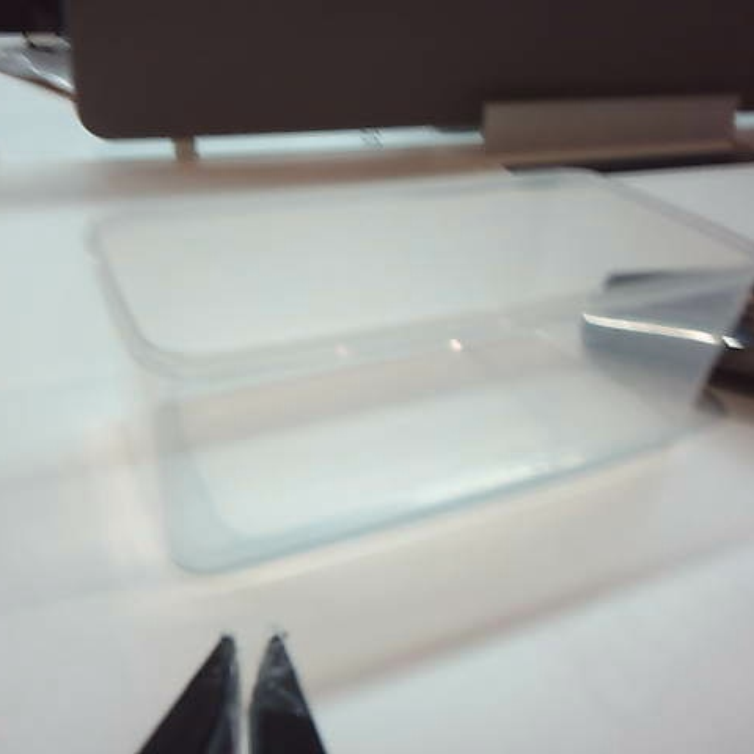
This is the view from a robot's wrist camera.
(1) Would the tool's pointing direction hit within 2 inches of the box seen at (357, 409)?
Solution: No
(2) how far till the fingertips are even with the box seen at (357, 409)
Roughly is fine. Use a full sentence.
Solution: The gripper's remaining advance to be level with the box seen at (357, 409) is 10 inches.
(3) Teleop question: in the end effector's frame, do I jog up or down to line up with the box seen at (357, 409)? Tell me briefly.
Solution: Move down.
